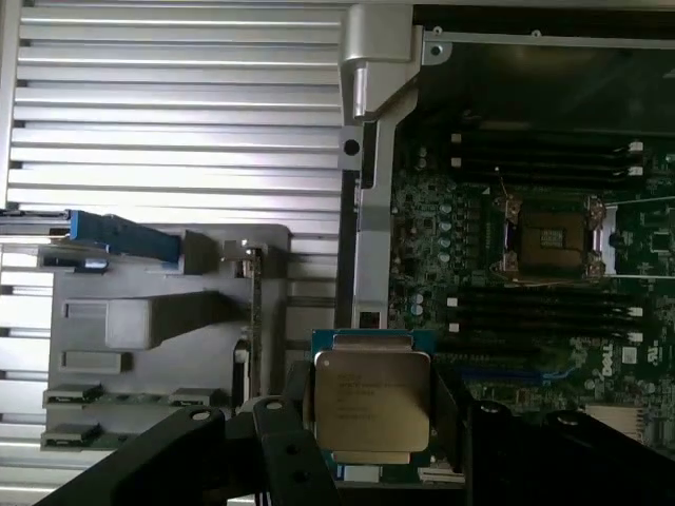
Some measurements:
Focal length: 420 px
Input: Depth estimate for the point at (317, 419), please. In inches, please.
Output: 5.3 in.
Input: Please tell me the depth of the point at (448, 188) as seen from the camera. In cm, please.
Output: 35.4 cm.
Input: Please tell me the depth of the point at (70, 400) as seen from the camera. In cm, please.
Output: 35.2 cm.
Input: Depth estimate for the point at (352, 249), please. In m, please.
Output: 0.356 m.
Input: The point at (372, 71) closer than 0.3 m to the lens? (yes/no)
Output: Yes.
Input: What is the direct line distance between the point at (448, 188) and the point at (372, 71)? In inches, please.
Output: 6.5 in.
